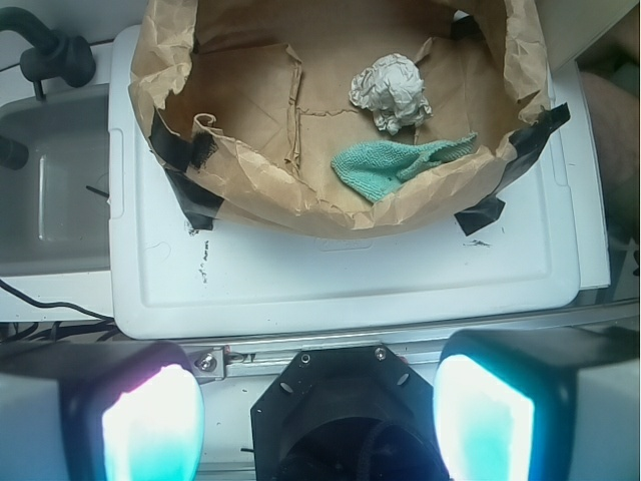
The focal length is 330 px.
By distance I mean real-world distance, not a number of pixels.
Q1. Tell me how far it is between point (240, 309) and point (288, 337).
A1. Approx. 49 millimetres.

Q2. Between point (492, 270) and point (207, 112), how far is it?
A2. Approx. 290 millimetres.

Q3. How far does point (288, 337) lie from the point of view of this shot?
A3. Approx. 287 millimetres.

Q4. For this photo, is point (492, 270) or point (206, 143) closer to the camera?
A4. Point (206, 143).

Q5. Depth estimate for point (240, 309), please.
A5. Approx. 289 millimetres.

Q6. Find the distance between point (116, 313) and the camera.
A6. Approx. 293 millimetres.

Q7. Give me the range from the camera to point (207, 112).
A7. Approx. 297 millimetres.

